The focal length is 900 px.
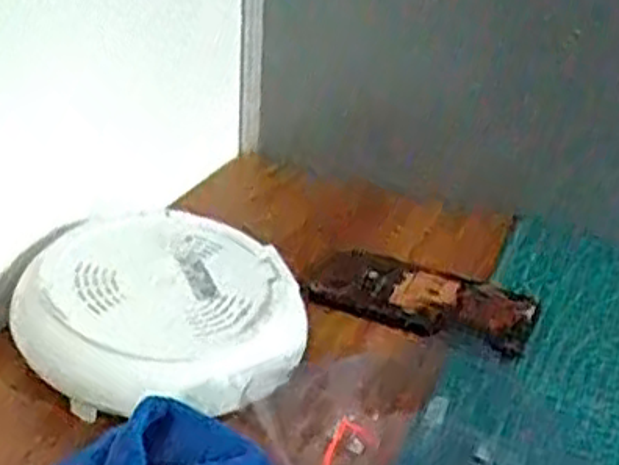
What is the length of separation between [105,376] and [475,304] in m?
0.303

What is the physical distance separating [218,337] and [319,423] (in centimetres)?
9.1

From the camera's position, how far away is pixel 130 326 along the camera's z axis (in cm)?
58.4

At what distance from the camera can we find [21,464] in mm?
561

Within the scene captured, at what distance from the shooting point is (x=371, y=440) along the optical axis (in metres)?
0.566

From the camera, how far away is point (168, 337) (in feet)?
1.913

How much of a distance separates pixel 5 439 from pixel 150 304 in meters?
0.126

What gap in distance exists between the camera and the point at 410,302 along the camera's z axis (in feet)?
2.270

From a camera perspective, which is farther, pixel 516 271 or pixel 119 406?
pixel 516 271

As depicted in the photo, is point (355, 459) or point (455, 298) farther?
point (455, 298)

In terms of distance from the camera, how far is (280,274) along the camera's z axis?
66.4 centimetres

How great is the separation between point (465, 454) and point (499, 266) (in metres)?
0.220

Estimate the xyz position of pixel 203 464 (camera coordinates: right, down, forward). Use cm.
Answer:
(-5.5, 12.0, 46.4)

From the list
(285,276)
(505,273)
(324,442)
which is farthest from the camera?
(505,273)

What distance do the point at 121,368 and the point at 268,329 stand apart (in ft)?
0.345

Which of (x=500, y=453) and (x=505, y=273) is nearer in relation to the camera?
(x=500, y=453)

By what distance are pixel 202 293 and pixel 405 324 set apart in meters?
0.166

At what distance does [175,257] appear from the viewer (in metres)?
0.673

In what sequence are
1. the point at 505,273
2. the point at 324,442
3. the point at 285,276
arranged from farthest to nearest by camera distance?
1. the point at 505,273
2. the point at 285,276
3. the point at 324,442

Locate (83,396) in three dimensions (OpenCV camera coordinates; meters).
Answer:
(-0.144, 0.105, 0.572)

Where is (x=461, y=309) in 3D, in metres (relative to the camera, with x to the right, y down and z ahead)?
(0.123, 0.062, 0.726)

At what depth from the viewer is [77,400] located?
22.62 inches

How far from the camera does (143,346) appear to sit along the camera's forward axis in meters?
0.573
